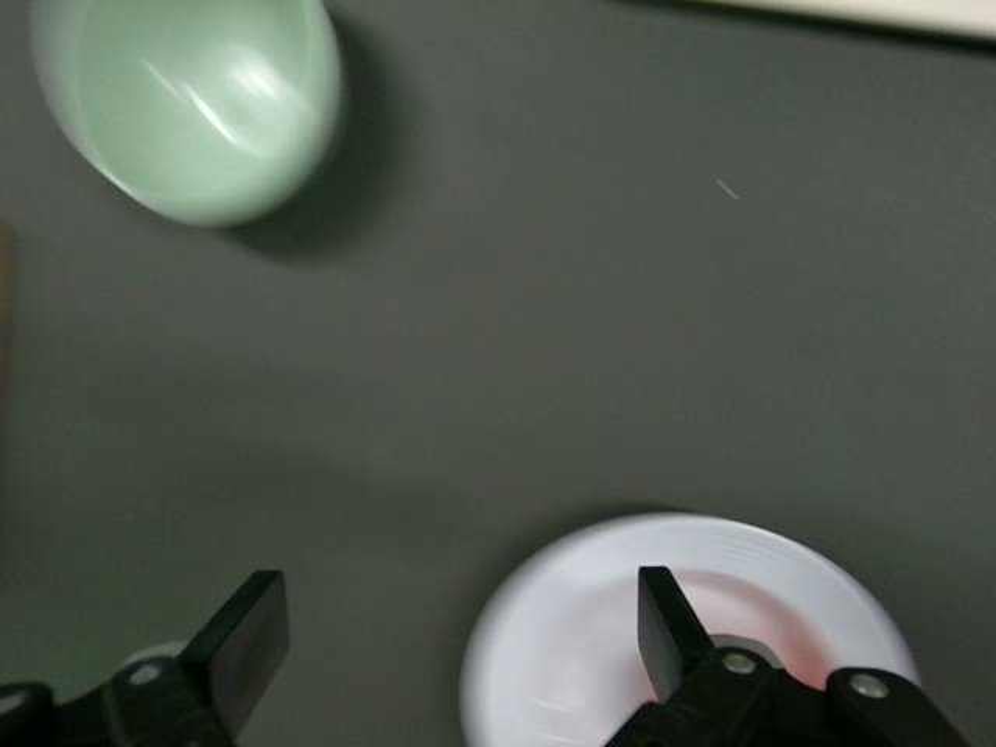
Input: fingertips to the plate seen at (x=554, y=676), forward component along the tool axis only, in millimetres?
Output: 152mm
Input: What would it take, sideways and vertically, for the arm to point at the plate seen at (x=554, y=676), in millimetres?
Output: right 38mm; down 112mm
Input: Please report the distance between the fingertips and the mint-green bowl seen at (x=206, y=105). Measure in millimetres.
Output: 303mm
